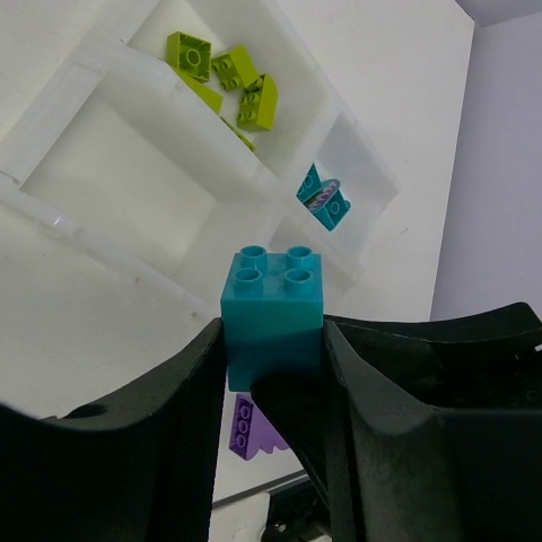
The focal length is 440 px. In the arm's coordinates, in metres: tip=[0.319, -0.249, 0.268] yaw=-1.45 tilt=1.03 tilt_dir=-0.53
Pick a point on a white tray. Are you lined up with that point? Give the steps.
White tray: at (40, 203)
Going straight down, the gripper lands at: (274, 326)
Gap right in the image ≈ -0.018 m
Gap up in the image ≈ 0.042 m
Image right, in the arm's axes = (cos(yaw), sin(yaw)) = (cos(-1.45), sin(-1.45)) = (0.121, -0.993)
Image up, in the arm's axes = (-sin(yaw), cos(yaw)) = (0.993, 0.121)
Move = gap right × image right + gap up × image up = -0.018 × (0.121, -0.993) + 0.042 × (0.993, 0.121) = (0.040, 0.023) m
Goal = tip + move = (0.319, -0.249) + (0.040, 0.023) = (0.359, -0.226) m
Distance to move = √(0.040² + 0.023²) = 0.046 m
Lined up (within 0.02 m)? 0.046 ≥ 0.02, so no
